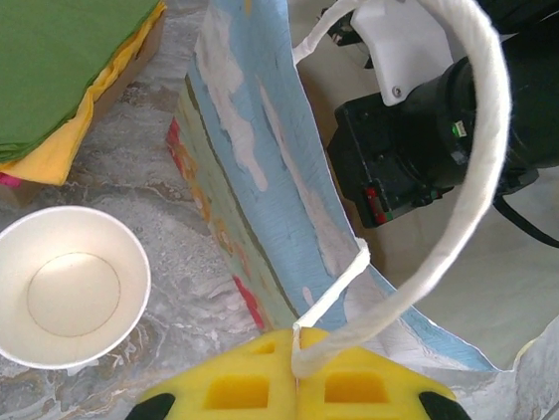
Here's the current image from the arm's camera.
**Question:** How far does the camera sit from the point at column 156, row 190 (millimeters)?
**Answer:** about 358 millimeters

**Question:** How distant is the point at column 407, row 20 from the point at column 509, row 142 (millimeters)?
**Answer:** about 93 millimeters

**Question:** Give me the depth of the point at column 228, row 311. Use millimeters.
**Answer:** about 357 millimeters

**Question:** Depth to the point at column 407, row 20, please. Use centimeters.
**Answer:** about 20.4 centimeters

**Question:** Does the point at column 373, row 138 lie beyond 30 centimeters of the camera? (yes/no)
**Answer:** no

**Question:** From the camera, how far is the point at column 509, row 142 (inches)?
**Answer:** about 6.0 inches

